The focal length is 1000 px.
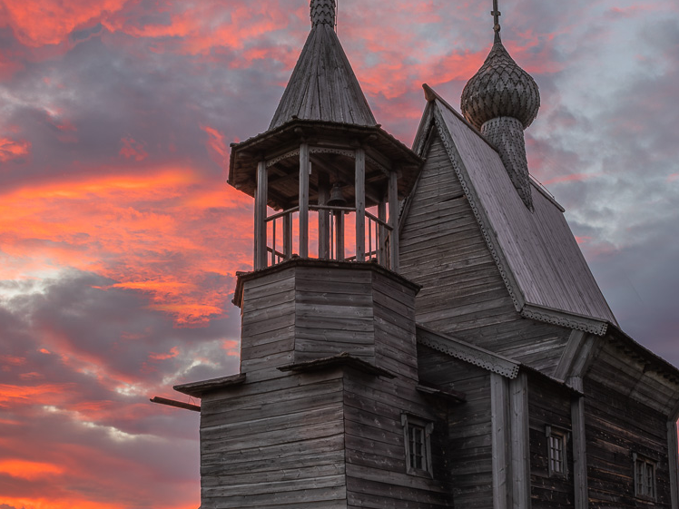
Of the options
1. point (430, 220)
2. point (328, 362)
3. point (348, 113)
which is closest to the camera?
point (328, 362)

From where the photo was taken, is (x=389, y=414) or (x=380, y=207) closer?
(x=389, y=414)

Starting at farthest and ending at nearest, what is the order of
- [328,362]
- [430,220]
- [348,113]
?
[430,220], [348,113], [328,362]

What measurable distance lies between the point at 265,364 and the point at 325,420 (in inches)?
74.9

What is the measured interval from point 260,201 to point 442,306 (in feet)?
21.2

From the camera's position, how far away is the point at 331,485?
1782cm

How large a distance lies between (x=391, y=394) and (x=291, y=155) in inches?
215

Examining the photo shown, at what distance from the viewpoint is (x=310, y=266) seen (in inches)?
771

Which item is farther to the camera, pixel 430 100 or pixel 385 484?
pixel 430 100

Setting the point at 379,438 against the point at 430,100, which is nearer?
the point at 379,438

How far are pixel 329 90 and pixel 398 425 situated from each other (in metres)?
7.43

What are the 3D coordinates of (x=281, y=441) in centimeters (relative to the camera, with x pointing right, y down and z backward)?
(-105, 348, -1874)

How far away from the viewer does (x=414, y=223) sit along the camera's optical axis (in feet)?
87.0

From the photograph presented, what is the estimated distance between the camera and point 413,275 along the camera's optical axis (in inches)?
1033

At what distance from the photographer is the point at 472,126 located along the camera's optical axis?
33.3 metres

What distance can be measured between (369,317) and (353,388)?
1.65 meters

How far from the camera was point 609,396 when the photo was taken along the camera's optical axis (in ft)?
83.9

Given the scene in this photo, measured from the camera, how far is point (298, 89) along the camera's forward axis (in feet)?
72.8

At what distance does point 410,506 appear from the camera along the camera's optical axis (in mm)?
19396

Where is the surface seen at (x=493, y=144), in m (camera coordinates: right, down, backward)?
(5.16, -3.65, -32.99)

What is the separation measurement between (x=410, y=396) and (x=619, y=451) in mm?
8300

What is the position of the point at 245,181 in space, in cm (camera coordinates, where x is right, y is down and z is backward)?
(-210, -165, -2253)

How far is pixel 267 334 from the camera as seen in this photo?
19581 millimetres
